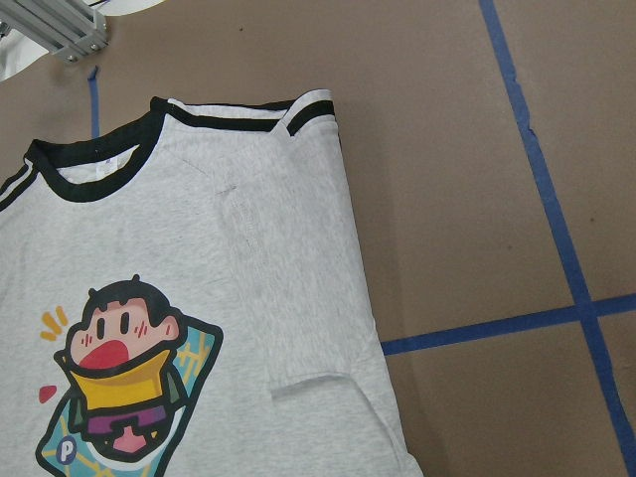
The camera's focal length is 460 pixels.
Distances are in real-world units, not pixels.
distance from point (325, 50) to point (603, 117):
230 mm
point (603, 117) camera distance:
320 mm
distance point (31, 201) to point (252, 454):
364 mm
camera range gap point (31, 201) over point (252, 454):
146 mm
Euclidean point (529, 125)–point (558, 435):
212 mm
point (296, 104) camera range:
368 mm
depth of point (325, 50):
412 mm
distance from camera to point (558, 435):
289 mm
